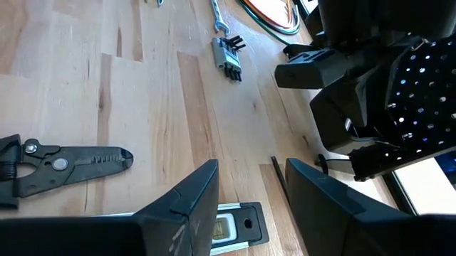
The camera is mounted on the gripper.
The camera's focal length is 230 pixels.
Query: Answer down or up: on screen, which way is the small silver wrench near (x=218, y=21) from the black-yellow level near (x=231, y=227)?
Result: Up
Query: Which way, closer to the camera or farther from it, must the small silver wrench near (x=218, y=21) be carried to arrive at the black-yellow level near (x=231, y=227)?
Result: Closer
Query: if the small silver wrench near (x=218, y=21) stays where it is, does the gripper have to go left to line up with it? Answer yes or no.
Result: Yes
